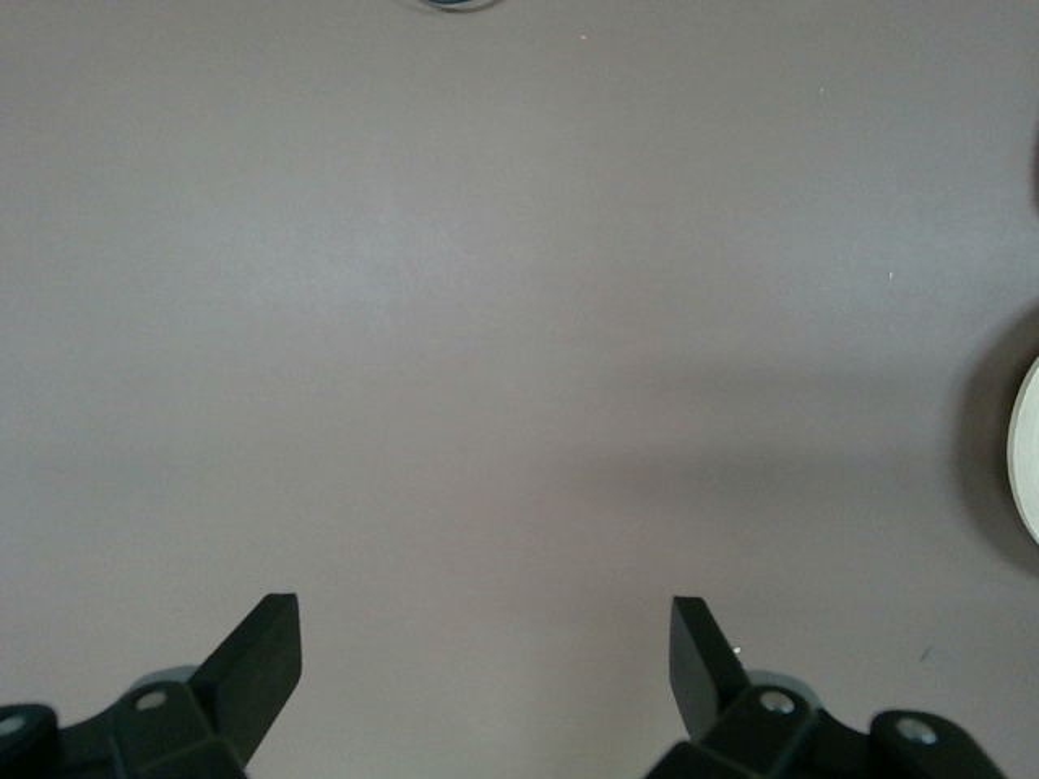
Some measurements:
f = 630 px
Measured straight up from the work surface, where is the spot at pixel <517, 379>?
0.0 centimeters
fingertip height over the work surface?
45.1 centimeters
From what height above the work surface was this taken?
60.6 centimeters
